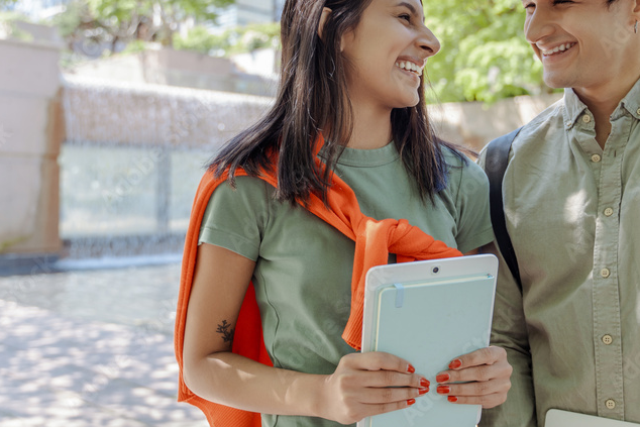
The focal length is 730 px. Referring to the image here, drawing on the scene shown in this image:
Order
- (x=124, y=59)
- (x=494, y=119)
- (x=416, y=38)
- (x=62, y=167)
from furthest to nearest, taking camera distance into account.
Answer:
(x=124, y=59) → (x=494, y=119) → (x=62, y=167) → (x=416, y=38)

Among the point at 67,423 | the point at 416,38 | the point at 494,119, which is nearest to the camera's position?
the point at 416,38

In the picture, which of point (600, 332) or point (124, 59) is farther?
point (124, 59)

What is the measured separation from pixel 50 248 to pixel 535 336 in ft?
42.4

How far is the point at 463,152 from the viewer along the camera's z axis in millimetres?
1709

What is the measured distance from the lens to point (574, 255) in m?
1.43

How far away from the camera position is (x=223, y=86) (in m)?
18.9

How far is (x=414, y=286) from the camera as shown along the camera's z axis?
1.17 metres

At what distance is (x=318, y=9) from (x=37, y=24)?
73.4 feet

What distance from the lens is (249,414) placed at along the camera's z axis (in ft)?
5.01

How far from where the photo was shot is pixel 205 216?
1.35 metres

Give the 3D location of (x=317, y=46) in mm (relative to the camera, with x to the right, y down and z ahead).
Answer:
(-4, -333, 1462)

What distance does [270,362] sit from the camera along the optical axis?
1429mm

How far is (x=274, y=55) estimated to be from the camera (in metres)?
29.5

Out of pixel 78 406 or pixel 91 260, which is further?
pixel 91 260

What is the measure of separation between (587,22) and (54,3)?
227ft

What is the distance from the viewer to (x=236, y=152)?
140cm

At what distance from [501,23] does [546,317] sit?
14.1 meters

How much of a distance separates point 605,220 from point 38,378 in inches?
188

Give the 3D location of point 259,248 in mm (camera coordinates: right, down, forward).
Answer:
(-109, 64, 1366)

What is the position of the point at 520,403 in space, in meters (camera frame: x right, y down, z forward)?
(0.41, 0.39, 1.49)

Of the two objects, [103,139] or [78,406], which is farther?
[103,139]

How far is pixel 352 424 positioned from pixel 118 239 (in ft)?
47.2
